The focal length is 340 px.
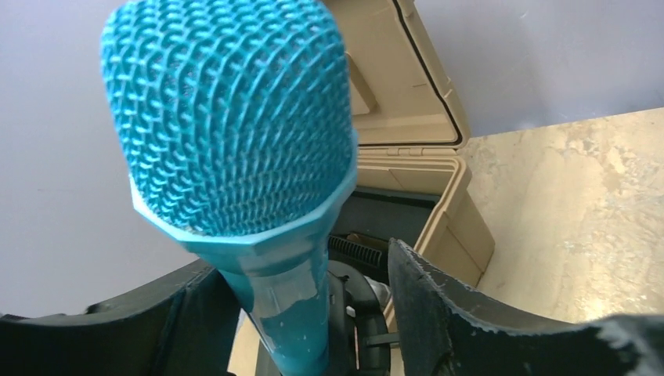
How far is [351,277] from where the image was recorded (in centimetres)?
20.3

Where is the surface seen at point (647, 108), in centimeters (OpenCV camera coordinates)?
(45.3, -12.0, 48.5)

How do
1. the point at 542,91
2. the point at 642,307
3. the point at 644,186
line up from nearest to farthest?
the point at 642,307, the point at 644,186, the point at 542,91

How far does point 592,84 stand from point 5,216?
902 millimetres

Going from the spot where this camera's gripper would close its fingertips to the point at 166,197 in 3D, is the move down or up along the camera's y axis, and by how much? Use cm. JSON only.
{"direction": "up", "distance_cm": 2.3}

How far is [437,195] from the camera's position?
44.3 cm

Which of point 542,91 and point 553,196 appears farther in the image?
point 542,91

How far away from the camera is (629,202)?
15.92 inches

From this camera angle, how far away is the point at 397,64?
1.247 ft

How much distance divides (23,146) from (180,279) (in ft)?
2.043

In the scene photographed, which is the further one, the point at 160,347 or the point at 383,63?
the point at 383,63

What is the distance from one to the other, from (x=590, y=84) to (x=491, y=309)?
1.873 feet

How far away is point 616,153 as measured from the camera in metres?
0.449

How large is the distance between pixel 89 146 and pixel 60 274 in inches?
8.60

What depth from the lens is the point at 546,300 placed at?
15.59 inches

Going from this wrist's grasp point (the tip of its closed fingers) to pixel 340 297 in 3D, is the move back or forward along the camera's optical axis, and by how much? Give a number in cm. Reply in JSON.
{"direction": "forward", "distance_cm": 3.7}

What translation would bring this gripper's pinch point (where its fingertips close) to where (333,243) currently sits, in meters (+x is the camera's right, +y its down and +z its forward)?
(0.001, 0.063, 0.413)

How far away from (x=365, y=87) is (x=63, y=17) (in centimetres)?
53.7

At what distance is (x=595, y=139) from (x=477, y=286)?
0.900ft

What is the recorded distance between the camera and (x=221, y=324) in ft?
0.368

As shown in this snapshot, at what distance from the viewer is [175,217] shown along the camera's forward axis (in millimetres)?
69

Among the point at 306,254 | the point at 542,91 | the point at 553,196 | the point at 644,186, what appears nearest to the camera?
the point at 306,254

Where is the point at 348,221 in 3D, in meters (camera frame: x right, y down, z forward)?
(0.020, 0.055, 0.615)

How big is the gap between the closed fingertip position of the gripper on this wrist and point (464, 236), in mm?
304

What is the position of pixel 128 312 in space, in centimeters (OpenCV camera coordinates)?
(-4.3, 2.5, 6.8)

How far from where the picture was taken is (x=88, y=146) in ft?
1.894

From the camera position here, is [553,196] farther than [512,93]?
No
